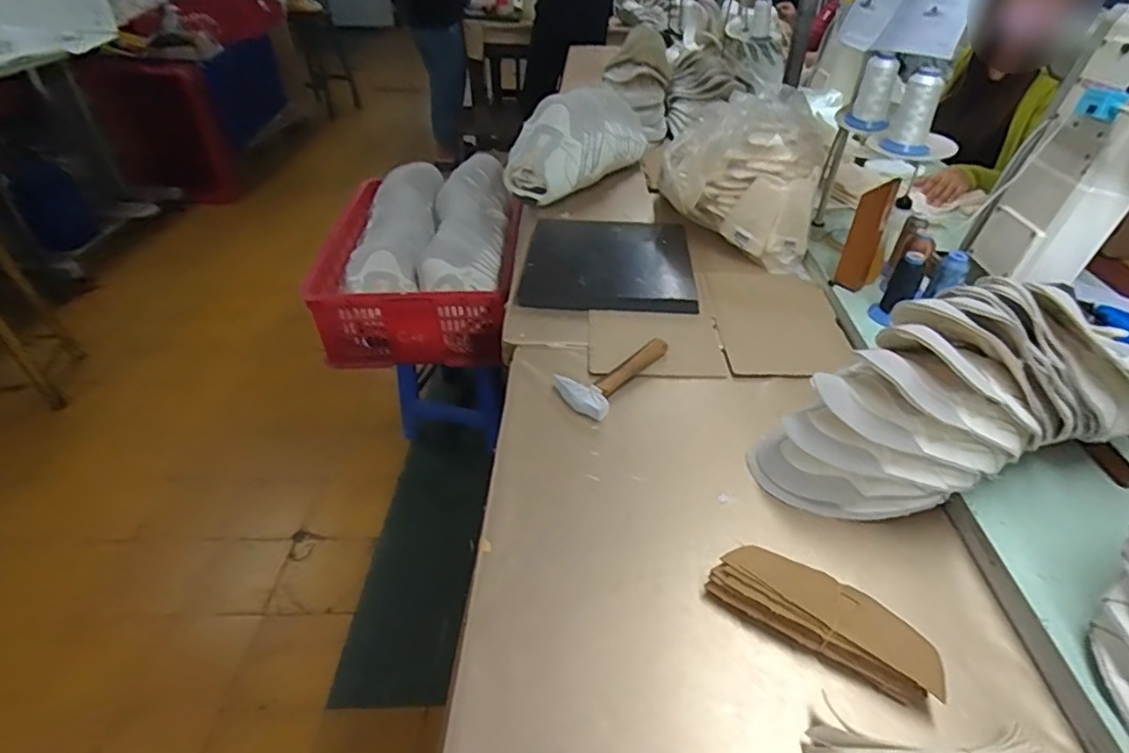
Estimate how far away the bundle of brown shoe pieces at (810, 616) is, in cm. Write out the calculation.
Opposite edges: (720, 558), (946, 683)
True size parallel to the image plane ≈ 24.3 cm
Apparent size = √((946 − 720)² + (683 − 558)²) = 258 px
Focal length ≈ 600 px
Depth = focal length × true size ÷ apparent size = 600 × 24.3 ÷ 258 = 56.5 cm
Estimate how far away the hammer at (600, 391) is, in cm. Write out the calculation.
Opposite edges: (555, 389), (668, 347)
True size parallel to the image plane ≈ 17.4 cm
Apparent size = √((668 − 555)² + (389 − 347)²) = 121 px
Depth = focal length × true size ÷ apparent size = 600 × 17.4 ÷ 121 = 86.3 cm
